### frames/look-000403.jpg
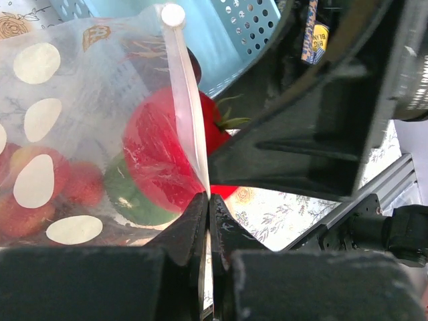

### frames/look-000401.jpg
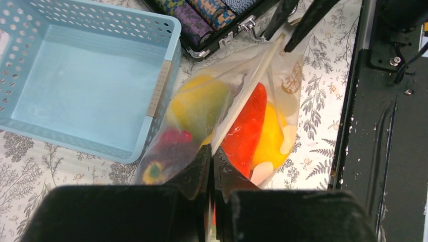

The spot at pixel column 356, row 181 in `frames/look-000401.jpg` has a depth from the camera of 32.7 centimetres.
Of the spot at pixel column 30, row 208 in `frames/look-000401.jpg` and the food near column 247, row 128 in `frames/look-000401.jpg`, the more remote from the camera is the spot at pixel column 30, row 208 in `frames/look-000401.jpg`.
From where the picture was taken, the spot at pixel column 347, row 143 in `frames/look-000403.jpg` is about 13.8 centimetres away.
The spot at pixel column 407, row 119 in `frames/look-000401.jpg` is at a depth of 33.5 centimetres.
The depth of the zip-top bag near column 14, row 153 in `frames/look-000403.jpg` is 23.3 centimetres.
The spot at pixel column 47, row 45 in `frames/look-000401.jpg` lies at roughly 40.1 centimetres from the camera.
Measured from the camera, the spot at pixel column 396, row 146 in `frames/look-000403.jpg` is 67.4 centimetres away.
